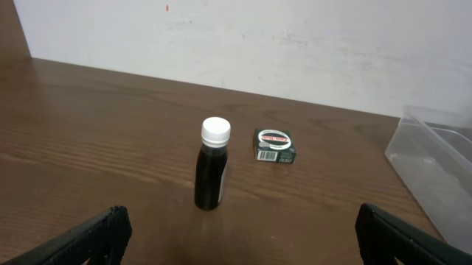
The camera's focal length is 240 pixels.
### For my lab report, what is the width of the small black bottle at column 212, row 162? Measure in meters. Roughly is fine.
About 0.03 meters.

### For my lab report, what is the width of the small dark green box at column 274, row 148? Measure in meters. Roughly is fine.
About 0.07 meters.

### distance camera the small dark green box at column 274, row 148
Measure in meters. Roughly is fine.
The camera is 0.38 meters from the small dark green box at column 274, row 148.

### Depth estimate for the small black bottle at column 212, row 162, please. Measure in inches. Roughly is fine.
About 10 inches from the camera.

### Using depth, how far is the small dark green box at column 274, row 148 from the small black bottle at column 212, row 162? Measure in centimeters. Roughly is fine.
approx 15 centimeters

